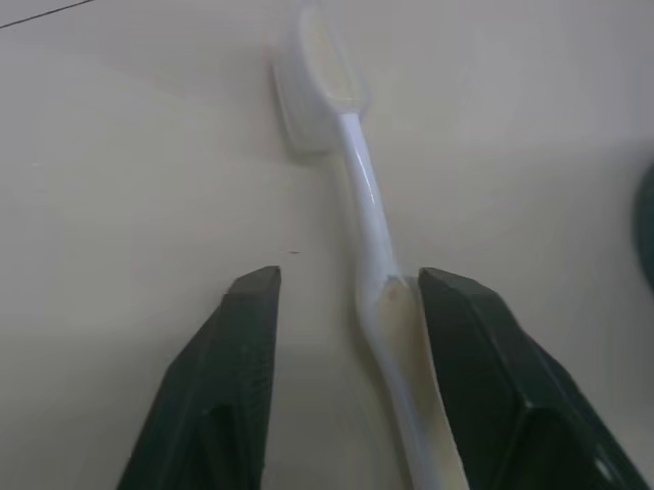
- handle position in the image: column 360, row 199
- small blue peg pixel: no small blue peg in this image
